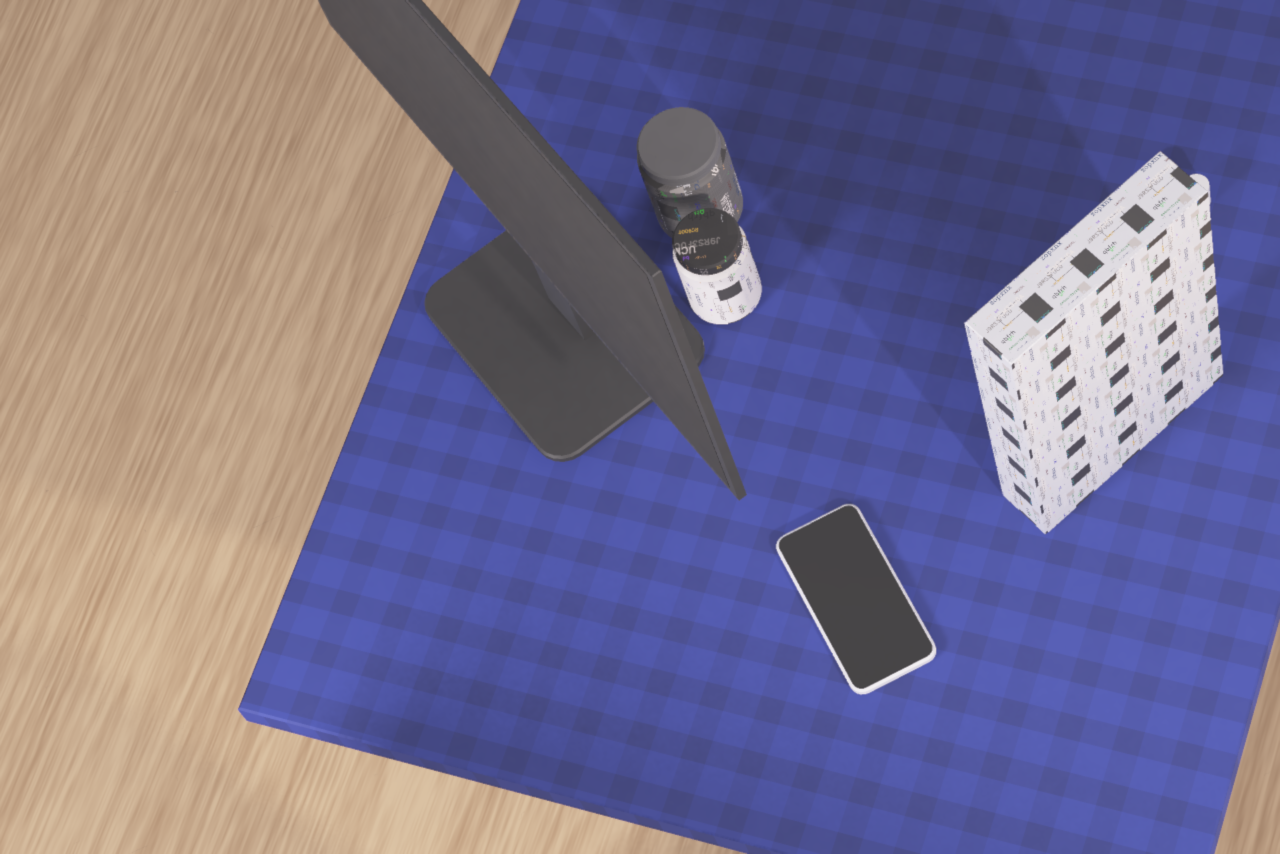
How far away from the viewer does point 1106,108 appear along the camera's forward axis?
2939 millimetres

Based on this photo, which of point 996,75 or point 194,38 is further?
point 194,38

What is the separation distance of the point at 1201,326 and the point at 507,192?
55.9 centimetres

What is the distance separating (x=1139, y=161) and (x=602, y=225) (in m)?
0.694

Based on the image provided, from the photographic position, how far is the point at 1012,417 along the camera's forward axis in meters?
2.605

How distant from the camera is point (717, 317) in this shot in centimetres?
290.1

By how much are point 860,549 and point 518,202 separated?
16.11 inches

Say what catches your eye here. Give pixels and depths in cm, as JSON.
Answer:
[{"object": "monitor", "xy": [567, 246], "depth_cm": 259.4}, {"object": "box", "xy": [1099, 342], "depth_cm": 258.9}]

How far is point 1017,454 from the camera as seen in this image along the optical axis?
8.761 feet

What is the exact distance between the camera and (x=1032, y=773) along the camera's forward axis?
268.9cm

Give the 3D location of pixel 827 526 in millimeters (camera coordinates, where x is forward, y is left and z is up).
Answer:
(2807, -154, -82)

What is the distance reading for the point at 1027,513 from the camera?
9.104 feet

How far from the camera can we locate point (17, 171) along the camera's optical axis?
4.016m

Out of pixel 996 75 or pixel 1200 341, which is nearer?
pixel 1200 341

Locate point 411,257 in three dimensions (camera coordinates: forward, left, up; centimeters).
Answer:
(386.2, 25.8, 19.2)

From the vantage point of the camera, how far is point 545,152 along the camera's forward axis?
2415 mm

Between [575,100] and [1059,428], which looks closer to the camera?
[1059,428]

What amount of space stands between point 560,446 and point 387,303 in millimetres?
994
